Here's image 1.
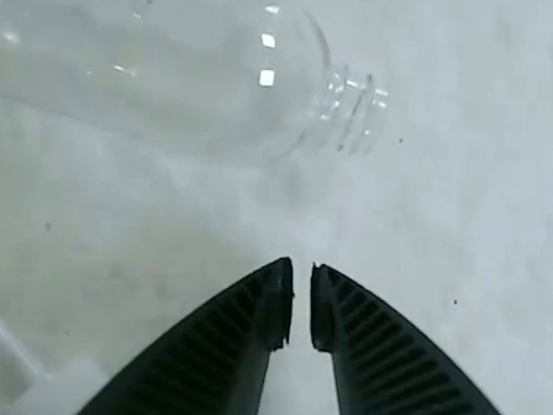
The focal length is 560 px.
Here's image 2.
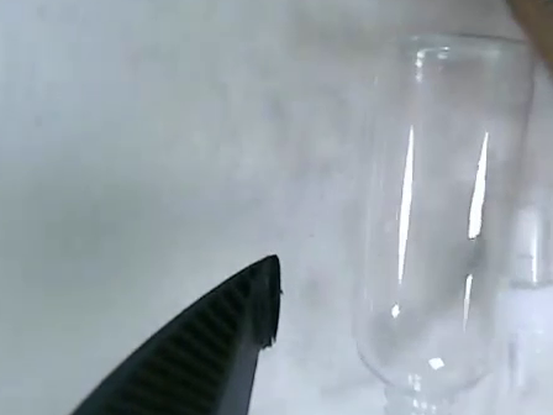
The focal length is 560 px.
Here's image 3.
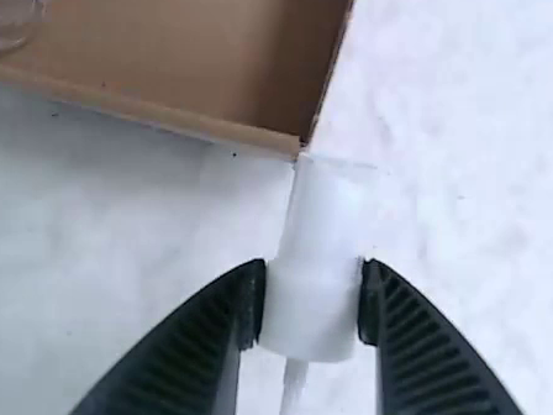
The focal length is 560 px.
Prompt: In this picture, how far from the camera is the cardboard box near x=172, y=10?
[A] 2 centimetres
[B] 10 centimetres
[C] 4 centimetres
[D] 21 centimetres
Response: [D] 21 centimetres

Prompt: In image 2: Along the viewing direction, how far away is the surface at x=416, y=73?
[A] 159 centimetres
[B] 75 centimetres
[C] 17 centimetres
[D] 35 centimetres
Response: [C] 17 centimetres

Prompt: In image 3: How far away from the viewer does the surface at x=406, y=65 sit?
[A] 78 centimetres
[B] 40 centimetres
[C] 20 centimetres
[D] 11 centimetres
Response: [C] 20 centimetres

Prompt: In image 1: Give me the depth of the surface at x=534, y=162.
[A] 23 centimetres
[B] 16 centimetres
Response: [B] 16 centimetres

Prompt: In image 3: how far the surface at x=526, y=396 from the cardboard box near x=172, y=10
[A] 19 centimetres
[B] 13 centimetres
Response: [A] 19 centimetres

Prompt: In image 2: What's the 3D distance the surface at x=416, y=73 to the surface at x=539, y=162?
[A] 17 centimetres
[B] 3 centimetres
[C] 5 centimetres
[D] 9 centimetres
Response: [C] 5 centimetres

